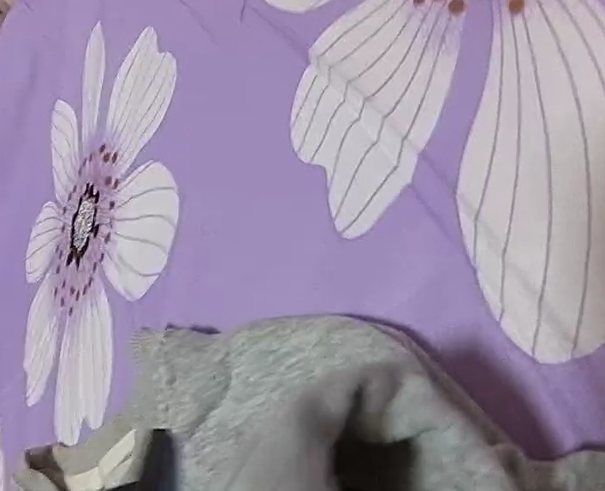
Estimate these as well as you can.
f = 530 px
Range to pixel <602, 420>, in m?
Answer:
0.092 m
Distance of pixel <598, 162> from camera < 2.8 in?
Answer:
No
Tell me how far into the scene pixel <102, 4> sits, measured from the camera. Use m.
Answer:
0.322 m
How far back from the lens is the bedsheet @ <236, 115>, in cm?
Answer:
21.7 cm
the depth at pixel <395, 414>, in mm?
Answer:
99 mm
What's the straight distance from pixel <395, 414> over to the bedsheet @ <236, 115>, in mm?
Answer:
154 mm
